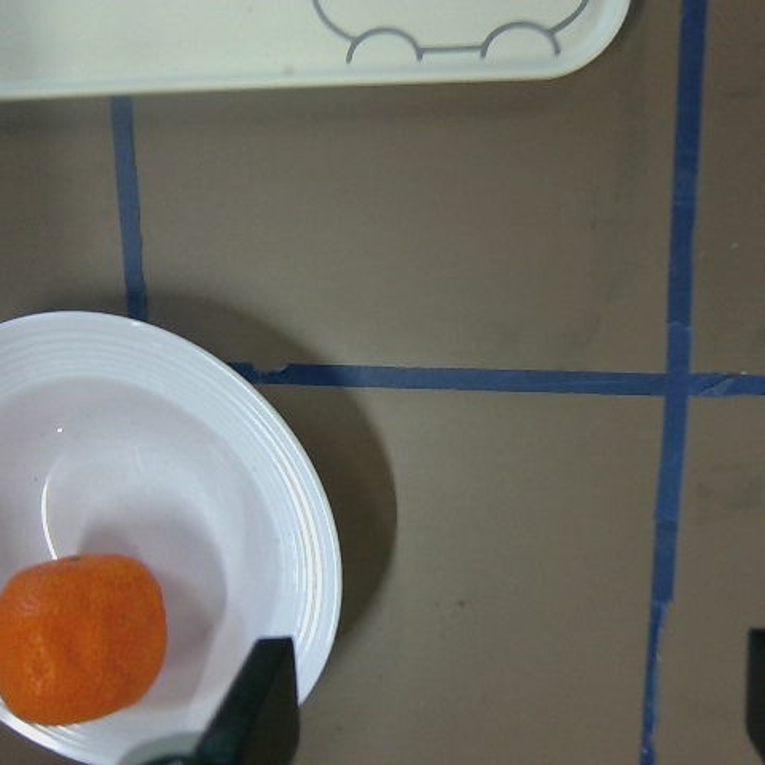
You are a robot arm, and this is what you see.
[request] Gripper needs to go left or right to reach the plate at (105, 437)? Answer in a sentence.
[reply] With the gripper as reference, the plate at (105, 437) sits to the left.
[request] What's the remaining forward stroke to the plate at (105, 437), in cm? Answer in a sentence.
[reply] The approach depth from the fingertips to the plate at (105, 437) is about 18.9 centimeters.
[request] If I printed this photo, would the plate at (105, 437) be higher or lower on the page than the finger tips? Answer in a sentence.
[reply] In the photo, the plate at (105, 437) appears higher than the finger tips.
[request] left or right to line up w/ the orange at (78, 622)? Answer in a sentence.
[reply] Measured against the claw, the orange at (78, 622) lies left.
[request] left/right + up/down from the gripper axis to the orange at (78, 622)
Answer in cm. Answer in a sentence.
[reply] In the gripper's frame, pointing the fingers straight at the orange at (78, 622) calls for a shift of 17.6 centimeters left and 6.2 centimeters down.
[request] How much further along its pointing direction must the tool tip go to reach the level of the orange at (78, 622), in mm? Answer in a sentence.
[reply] Projected onto the approach axis, the distance from the fingertips to the orange at (78, 622) comes to 150 millimeters.
